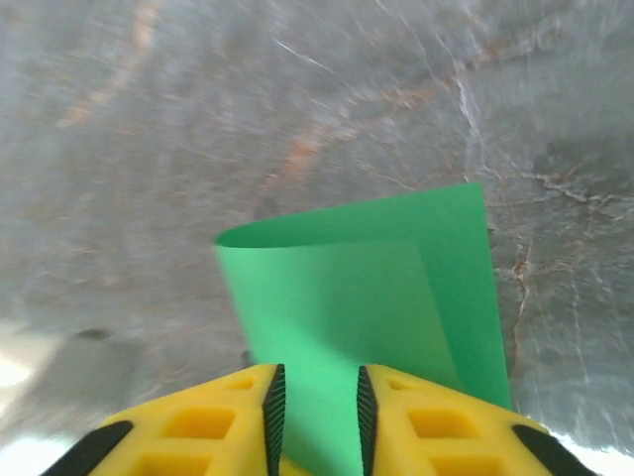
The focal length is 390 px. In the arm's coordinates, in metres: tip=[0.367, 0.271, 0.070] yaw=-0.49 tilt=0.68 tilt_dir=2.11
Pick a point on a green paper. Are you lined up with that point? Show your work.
Green paper: at (377, 282)
Where the gripper would land, going straight down: (378, 340)
Error right in the picture: about 0.000 m
Error up in the picture: about 0.018 m
Picture right, in the arm's axes = (cos(yaw), sin(yaw)) = (cos(-0.49), sin(-0.49)) = (0.882, -0.471)
Picture up, in the arm's axes = (-sin(yaw), cos(yaw)) = (0.471, 0.882)
Move = error right * picture right + error up * picture up = 0.000 * (0.882, -0.471) + 0.018 * (0.471, 0.882) = (0.008, 0.016) m
Goal = tip + move = (0.367, 0.271) + (0.008, 0.016) = (0.375, 0.287) m
Distance to move = sqrt(0.008^2 + 0.016^2) = 0.018 m
Lined up (within 0.02 m)? 0.018 < 0.02, so yes
